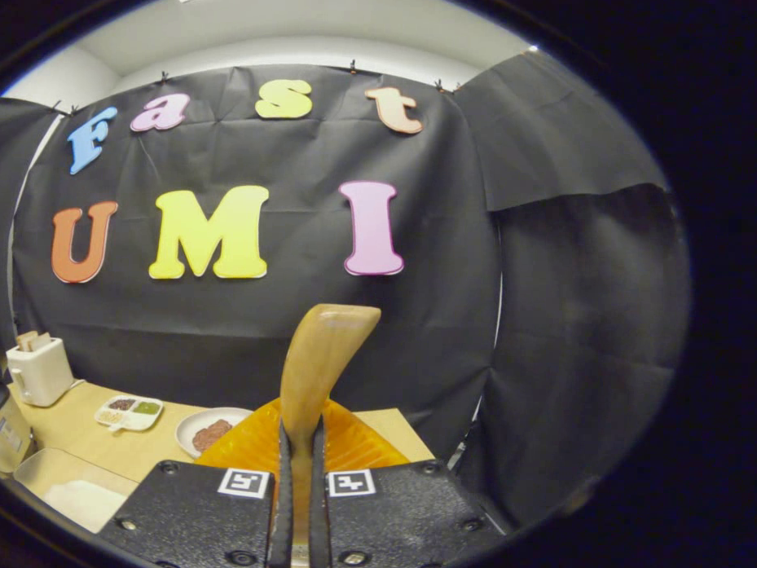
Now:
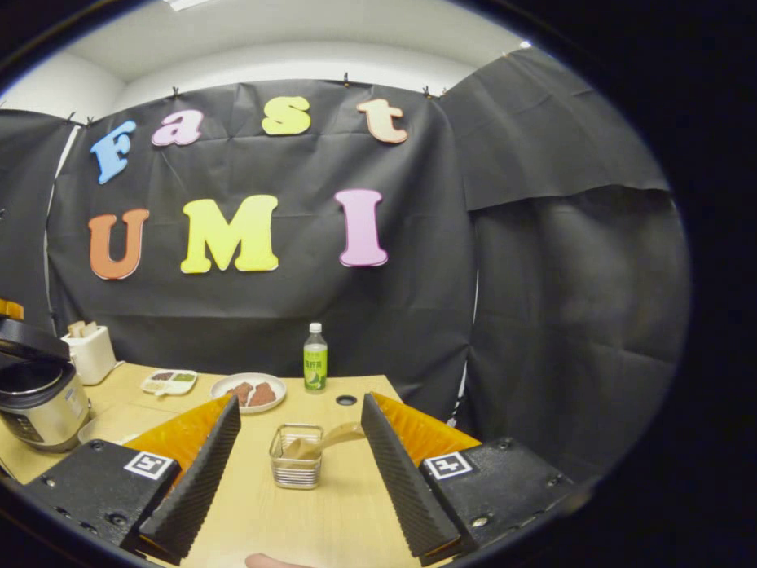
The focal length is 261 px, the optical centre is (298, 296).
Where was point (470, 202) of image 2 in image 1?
[492, 202]
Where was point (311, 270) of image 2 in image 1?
[308, 279]
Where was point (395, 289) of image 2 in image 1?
[410, 304]
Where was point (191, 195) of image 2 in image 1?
[166, 185]
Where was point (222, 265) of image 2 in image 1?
[197, 269]
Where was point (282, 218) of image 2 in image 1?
[273, 214]
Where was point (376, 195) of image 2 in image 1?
[390, 189]
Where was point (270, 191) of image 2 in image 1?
[260, 182]
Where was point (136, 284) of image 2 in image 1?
[100, 290]
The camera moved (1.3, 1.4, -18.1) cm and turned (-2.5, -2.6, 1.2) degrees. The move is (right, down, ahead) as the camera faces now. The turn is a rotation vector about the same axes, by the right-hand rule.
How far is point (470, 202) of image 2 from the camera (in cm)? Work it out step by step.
Match in image 1: (492, 202)
Lens distortion: too large to triangulate
Depth by eye ~ 75.7 cm
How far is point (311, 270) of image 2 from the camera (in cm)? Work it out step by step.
Match in image 1: (308, 279)
Lens distortion: small
Without the rotation = (308, 279) rotated by (2.5, 2.6, -1.2) degrees = (319, 267)
Disparity in x = 319 - 311 = 8 px, too small to triangulate
Depth by eye ~ 87.7 cm
